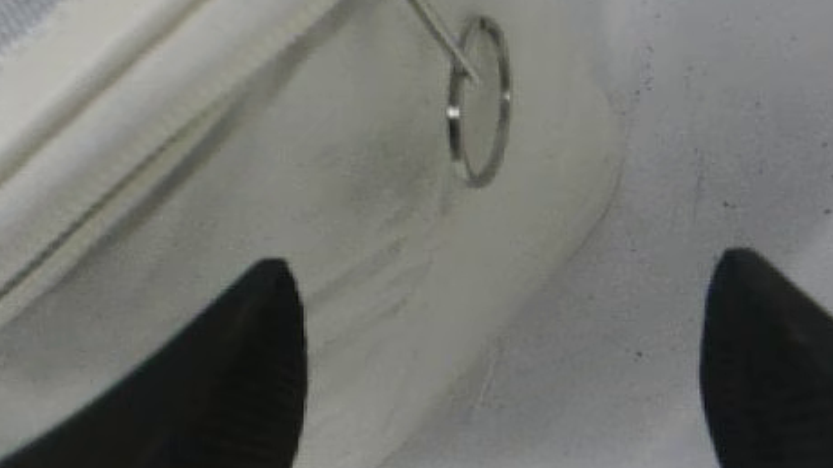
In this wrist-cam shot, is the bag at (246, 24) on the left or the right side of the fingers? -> left
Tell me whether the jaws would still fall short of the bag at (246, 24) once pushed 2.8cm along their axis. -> no
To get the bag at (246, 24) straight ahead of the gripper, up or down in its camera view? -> up
